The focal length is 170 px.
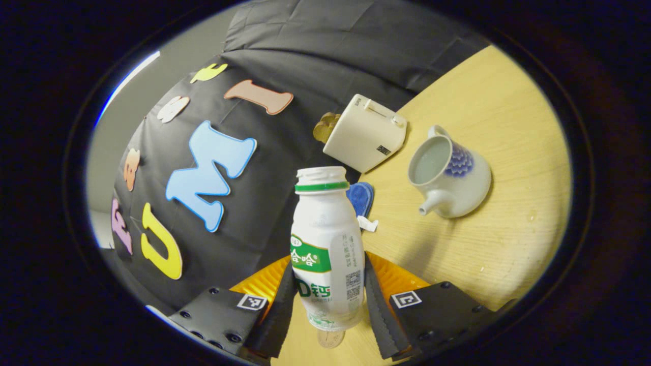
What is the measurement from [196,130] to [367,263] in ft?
2.266

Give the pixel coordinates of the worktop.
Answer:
(508, 218)

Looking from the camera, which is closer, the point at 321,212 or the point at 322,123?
the point at 321,212

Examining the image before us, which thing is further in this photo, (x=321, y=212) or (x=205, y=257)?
(x=205, y=257)

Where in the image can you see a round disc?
(330, 338)

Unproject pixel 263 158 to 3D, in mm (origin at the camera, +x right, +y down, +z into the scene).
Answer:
(-191, -101, 482)

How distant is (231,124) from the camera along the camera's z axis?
0.470 meters

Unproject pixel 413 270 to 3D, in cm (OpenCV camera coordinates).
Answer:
(11.3, 12.1, 15.7)

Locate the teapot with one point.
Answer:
(450, 175)

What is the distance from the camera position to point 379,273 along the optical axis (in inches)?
3.90

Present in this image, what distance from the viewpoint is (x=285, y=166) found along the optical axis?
492 millimetres

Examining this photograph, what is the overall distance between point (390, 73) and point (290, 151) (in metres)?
0.518

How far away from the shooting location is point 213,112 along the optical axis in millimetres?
462

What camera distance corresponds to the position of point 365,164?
1.432 feet

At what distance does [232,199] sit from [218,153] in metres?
0.180

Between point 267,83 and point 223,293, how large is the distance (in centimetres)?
75.0

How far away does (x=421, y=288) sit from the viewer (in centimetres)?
6.4

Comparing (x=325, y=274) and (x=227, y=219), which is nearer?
(x=325, y=274)

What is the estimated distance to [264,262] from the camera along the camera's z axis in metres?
0.452

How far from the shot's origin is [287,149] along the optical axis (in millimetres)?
495

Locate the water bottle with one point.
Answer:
(325, 239)
